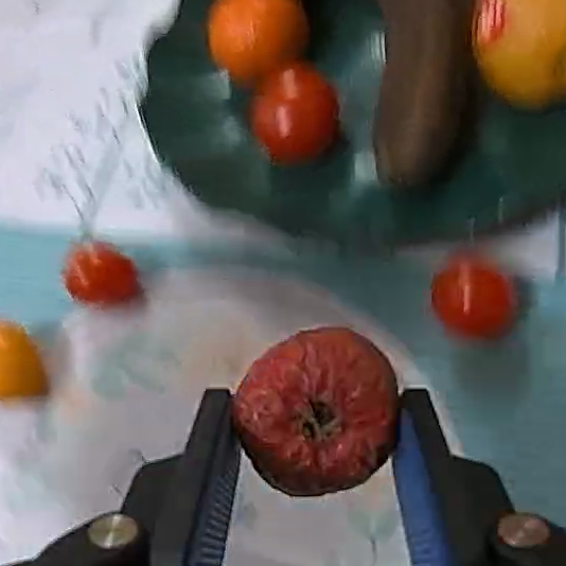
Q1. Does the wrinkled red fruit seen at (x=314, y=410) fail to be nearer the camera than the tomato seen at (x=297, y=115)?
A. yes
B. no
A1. B.

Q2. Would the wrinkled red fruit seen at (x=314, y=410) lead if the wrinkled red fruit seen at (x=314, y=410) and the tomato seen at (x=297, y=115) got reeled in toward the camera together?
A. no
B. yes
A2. B.

